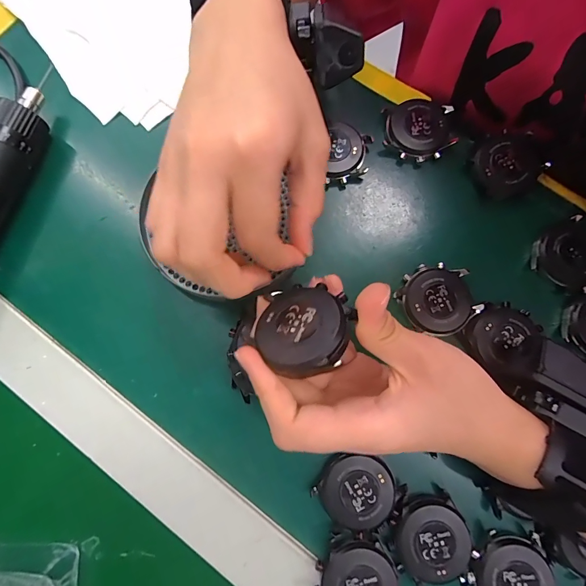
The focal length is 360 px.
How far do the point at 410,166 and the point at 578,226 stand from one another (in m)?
0.120

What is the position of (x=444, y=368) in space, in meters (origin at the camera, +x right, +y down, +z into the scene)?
(0.070, 0.035, 0.167)

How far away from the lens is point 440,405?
0.160 m

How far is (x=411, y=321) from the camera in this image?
0.238m

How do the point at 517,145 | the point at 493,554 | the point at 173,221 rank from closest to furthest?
the point at 173,221 → the point at 493,554 → the point at 517,145

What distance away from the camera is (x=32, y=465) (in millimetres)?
236

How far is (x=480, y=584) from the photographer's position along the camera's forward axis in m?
0.211

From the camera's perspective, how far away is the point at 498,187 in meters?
0.254

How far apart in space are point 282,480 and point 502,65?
0.957 ft

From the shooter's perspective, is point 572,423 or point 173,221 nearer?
point 173,221

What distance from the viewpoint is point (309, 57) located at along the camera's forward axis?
0.698ft

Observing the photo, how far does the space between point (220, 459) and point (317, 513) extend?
0.068 m

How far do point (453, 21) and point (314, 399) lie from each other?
248mm

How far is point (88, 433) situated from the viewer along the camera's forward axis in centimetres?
23.0

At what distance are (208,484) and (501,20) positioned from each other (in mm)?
327

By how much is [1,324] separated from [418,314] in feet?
0.915

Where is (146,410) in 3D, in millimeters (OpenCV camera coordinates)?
(-95, 76, 234)

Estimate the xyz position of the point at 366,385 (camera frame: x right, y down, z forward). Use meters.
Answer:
(0.038, 0.049, 0.190)

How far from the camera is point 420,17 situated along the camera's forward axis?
0.287 m

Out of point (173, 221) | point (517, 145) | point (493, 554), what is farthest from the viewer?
point (517, 145)

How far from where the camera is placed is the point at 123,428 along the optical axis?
0.230 m

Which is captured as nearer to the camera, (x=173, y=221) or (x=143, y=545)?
(x=173, y=221)
